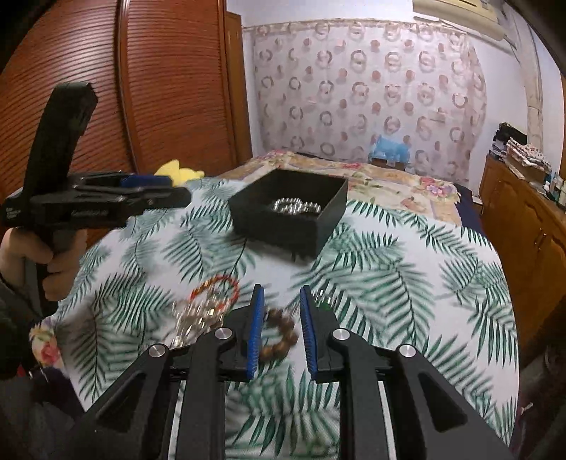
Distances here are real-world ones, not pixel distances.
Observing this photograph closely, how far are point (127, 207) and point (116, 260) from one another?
0.249 meters

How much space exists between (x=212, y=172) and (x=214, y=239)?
1117 mm

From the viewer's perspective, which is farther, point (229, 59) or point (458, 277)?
point (229, 59)

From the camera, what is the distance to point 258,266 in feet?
0.842

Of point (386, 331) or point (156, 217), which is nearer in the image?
point (386, 331)

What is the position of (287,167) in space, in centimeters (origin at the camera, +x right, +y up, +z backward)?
(3.6, 46.1, -135.1)

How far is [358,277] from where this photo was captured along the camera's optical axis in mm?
230

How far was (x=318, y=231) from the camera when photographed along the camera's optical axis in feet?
0.774

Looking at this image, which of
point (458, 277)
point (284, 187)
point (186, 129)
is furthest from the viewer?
point (186, 129)

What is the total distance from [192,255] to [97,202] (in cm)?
18.5

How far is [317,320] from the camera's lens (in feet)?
0.294

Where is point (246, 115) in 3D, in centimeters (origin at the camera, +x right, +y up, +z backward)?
(-39.7, 137.1, -211.9)

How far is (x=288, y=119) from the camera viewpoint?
2025 mm

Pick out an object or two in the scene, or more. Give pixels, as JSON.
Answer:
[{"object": "brown bead bracelet", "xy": [285, 333]}, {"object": "red bracelet", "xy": [216, 288]}]

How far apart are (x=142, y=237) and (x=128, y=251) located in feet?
0.133

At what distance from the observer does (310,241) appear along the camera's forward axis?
24.5 cm

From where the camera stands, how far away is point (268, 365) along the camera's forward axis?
0.161 m

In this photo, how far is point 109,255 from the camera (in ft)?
0.964
